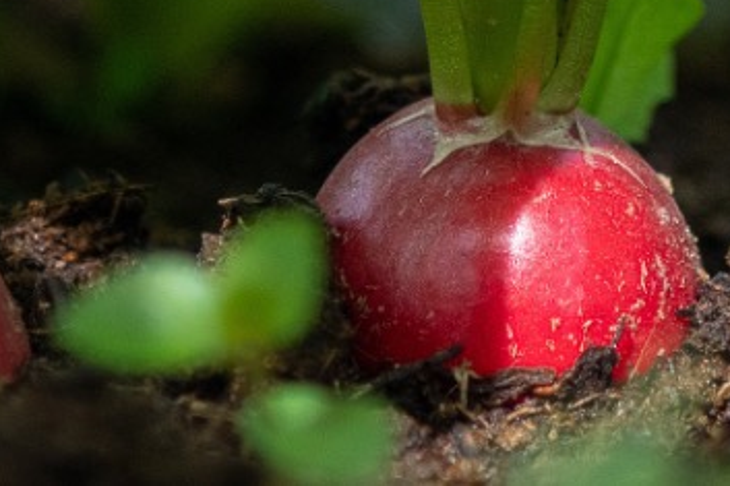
<question>So how far is the red radish at pixel [509, 249] from pixel [648, 265] (m)?</question>
<answer>0.012 metres</answer>
<question>If I'm looking through this camera, how far away is the red radish at pixel [509, 249] (m)?</question>
<answer>0.222 metres</answer>
<question>What is the distance between the camera and pixel [596, 296] (m)?</question>
<answer>0.223 metres</answer>
